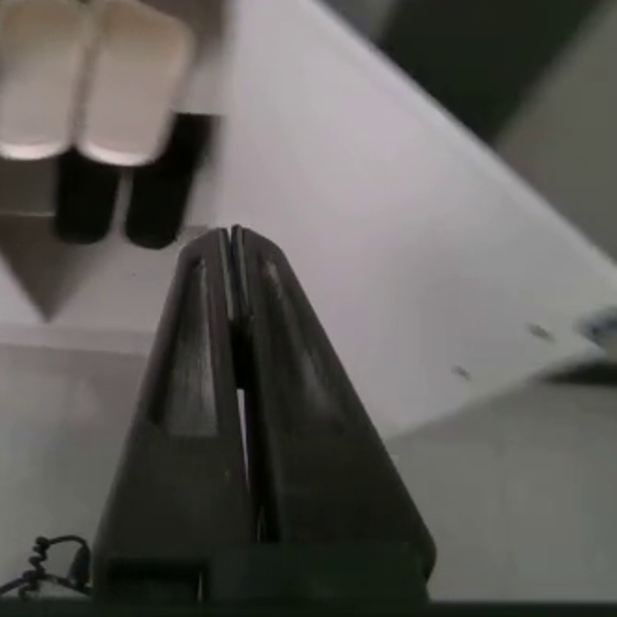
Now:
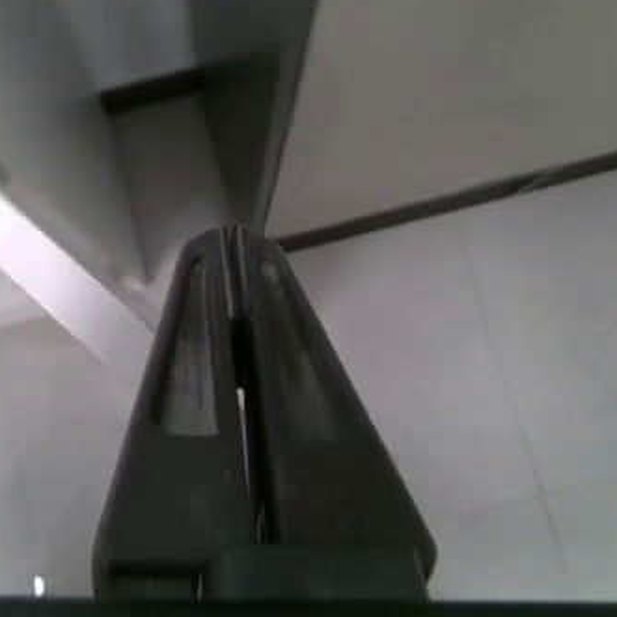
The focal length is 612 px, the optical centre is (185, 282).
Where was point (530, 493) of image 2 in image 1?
out of view
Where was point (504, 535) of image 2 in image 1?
out of view
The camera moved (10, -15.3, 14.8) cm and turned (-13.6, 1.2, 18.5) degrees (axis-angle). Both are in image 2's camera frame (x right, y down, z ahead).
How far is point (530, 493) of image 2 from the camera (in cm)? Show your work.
Same point in image 1: out of view, so can't triangulate
Depth by eye ≈ 92.9 cm
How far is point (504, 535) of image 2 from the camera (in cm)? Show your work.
Same point in image 1: out of view, so can't triangulate
Depth by eye ≈ 93.3 cm
